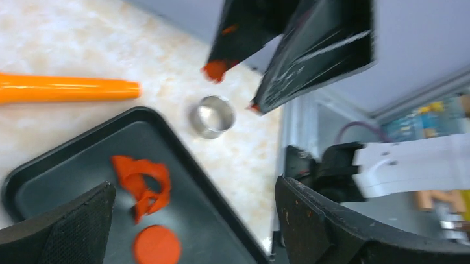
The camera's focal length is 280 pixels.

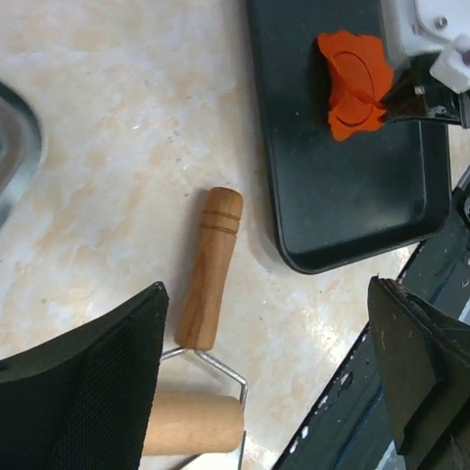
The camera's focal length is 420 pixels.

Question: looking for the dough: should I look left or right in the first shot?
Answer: Left

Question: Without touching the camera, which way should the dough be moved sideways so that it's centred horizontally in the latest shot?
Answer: Left

